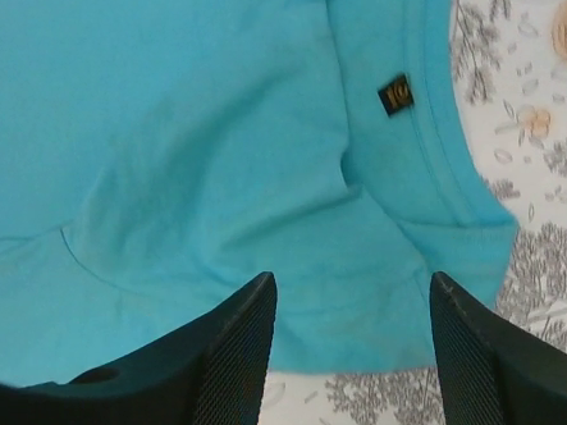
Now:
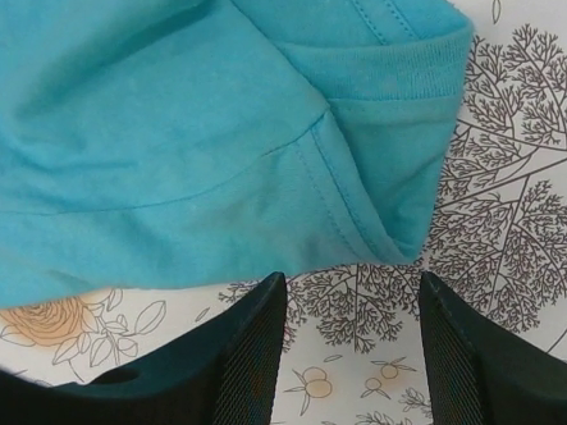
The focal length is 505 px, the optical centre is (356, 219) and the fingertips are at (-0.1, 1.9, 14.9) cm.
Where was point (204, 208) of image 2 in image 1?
[333, 319]
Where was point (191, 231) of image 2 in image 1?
[321, 333]
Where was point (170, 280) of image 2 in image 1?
[301, 366]
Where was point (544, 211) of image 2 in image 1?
[560, 342]
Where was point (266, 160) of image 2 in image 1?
[383, 292]
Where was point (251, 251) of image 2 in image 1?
[360, 352]
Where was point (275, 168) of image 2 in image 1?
[389, 297]
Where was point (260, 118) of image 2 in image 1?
[380, 264]
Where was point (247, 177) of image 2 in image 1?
[368, 301]
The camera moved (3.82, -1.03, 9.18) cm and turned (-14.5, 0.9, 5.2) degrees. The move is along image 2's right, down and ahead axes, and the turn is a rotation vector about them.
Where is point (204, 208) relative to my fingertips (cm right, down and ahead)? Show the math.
Match in image 1: (333, 319)
Lens distortion: small
With the camera's turn undone = (333, 319) rotated by (14.5, -0.9, -5.2) degrees = (329, 192)
Disparity in x = 329 − 204 = 125 px
Pixels from centre = 329 − 356 = -27 px
Depth = (focal length × move right − pixels from centre × move ahead) / disparity = (505 × 3.82 − (-27) × 9.18) / 125 = (1929.1 − (-247.86)) / 125 = 2176.96 / 125 = 17.4 cm
Right of the camera = (x − centre x) × depth / focal length = (204 − 356) × 17.4 / 505 = -5.2 cm
Down from the camera = (y − centre y) × depth / focal length = (208 − 219) × 17.4 / 505 = -0.4 cm
Offset = (right, down, depth) − fingertips = (-5.2, -0.4, 17.4) − (-0.1, 1.9, 14.9) = (-5.1, -2.3, 2.5) cm
Between the fingers? no
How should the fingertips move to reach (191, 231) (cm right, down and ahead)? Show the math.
Match in image 1: (321, 333)
Lens distortion: small
With the camera's turn undone = (321, 333) rotated by (14.5, -0.9, -5.2) degrees = (318, 207)
Disparity in x = 318 − 191 = 127 px
Pixels from centre = 318 − 356 = -38 px
Depth = (focal length × move right − pixels from centre × move ahead) / disparity = (505 × 3.82 − (-38) × 9.18) / 127 = (1929.1 − (-348.84)) / 127 = 2277.94 / 127 = 17.9 cm
Right of the camera = (x − centre x) × depth / focal length = (191 − 356) × 17.9 / 505 = -5.8 cm
Down from the camera = (y − centre y) × depth / focal length = (231 − 219) × 17.9 / 505 = 0.4 cm
Offset = (right, down, depth) − fingertips = (-5.8, 0.4, 17.9) − (-0.1, 1.9, 14.9) = (-5.7, -1.5, 3.0) cm
Between the fingers? no
